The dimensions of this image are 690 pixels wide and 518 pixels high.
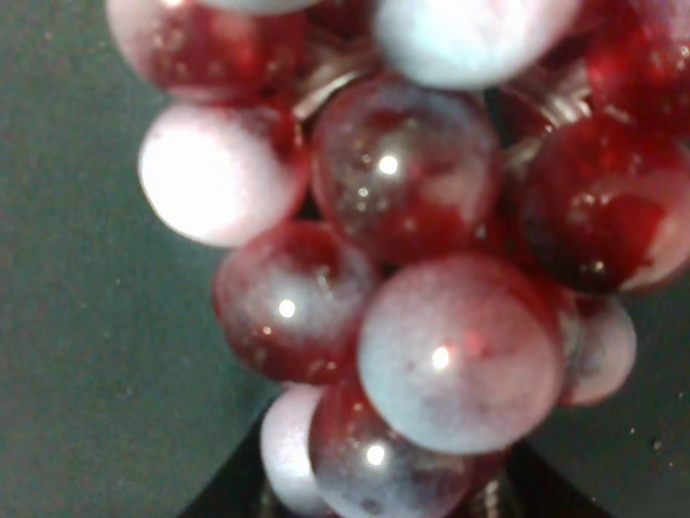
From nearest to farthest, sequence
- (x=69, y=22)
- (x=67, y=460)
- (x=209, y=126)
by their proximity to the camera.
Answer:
(x=209, y=126)
(x=69, y=22)
(x=67, y=460)

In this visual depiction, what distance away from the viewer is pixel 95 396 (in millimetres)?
120

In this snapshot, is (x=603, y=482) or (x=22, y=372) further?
(x=603, y=482)

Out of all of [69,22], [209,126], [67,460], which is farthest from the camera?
[67,460]

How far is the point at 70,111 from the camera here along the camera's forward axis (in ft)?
0.345

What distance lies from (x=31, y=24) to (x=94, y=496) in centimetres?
8.6

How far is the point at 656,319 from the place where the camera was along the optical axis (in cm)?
13.0

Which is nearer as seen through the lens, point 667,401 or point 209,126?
point 209,126

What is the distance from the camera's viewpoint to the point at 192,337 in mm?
119

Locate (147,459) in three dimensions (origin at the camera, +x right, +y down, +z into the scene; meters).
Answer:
(-0.037, 0.037, 0.125)

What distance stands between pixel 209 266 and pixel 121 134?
26 millimetres

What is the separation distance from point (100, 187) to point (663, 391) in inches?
4.58

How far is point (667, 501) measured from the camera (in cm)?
14.4

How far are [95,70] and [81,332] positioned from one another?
0.148 feet

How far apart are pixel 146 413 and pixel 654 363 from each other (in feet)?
0.331

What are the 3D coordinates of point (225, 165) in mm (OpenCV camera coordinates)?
(-14, -12, 80)

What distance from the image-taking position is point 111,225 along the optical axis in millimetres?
111

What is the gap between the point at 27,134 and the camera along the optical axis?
0.346ft

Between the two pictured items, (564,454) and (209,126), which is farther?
(564,454)

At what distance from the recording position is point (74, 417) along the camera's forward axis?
0.397ft

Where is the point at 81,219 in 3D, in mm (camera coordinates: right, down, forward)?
(-44, -7, 110)

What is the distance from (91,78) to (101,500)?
79 mm

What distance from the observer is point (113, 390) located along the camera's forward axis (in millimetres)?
120
